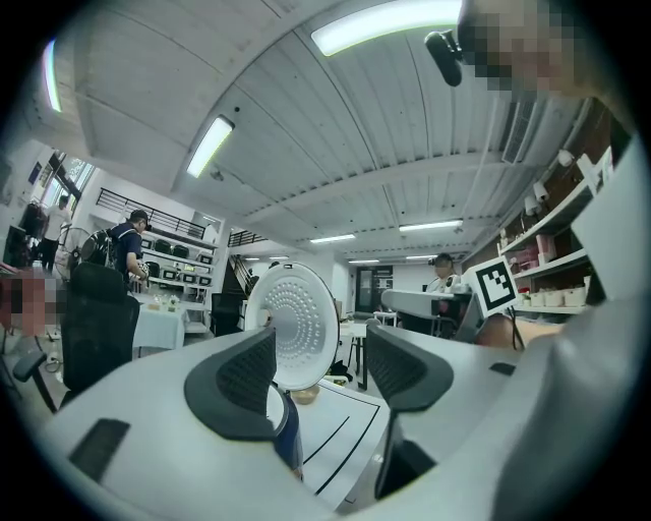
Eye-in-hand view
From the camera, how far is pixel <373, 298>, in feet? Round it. Roughly 16 feet.
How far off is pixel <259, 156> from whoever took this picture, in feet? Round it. Pixel <259, 156> sits about 6 feet away.
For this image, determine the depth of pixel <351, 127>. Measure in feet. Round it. I'd say 4 feet.
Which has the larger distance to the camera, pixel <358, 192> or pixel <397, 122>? It would be pixel <358, 192>.
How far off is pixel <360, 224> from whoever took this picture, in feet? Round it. Pixel <360, 224> sits about 12 feet away.
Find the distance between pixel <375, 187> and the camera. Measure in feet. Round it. The camera is 7 feet from pixel <375, 187>.
